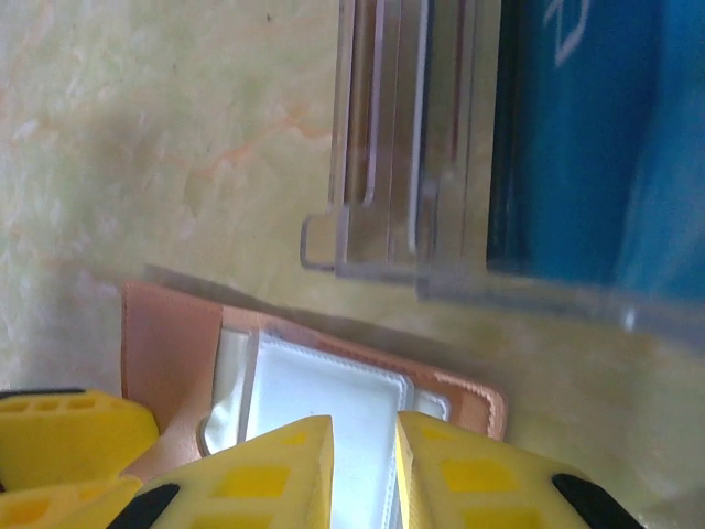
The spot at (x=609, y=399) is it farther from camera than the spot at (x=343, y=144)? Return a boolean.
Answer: False
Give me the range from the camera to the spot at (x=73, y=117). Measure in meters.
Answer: 0.223 metres.
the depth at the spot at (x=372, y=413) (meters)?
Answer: 0.130 metres.
